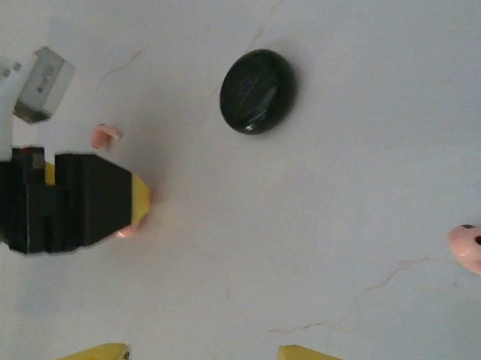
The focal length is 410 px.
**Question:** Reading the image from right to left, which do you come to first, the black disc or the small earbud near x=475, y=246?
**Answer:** the small earbud

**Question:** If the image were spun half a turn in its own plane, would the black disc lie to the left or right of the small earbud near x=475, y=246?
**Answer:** right

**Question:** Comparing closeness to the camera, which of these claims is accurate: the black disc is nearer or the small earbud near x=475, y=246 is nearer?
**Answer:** the small earbud is nearer

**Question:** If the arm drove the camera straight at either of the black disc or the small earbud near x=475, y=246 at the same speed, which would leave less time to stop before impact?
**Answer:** the small earbud

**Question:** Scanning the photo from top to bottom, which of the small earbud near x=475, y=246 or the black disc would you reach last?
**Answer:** the small earbud

